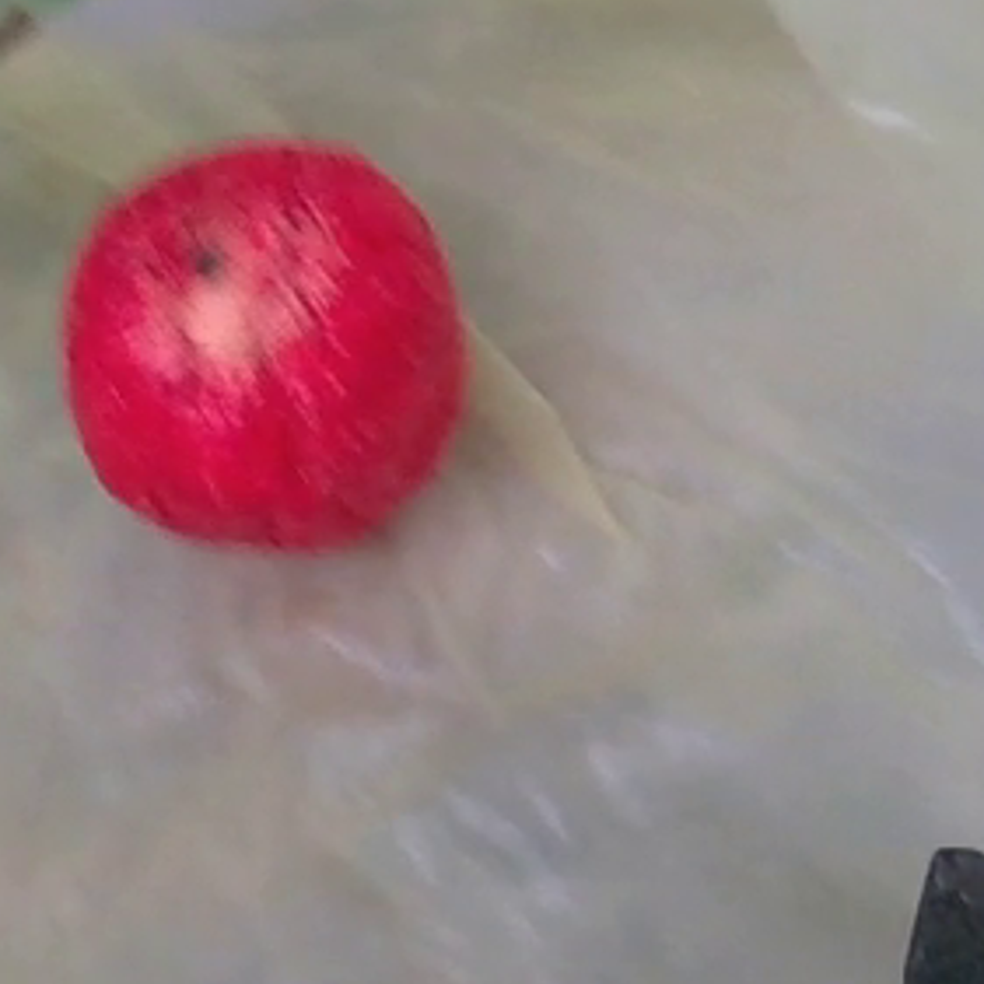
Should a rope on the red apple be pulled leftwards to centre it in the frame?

No.

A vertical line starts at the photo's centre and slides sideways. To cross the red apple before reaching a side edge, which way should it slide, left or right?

Left.

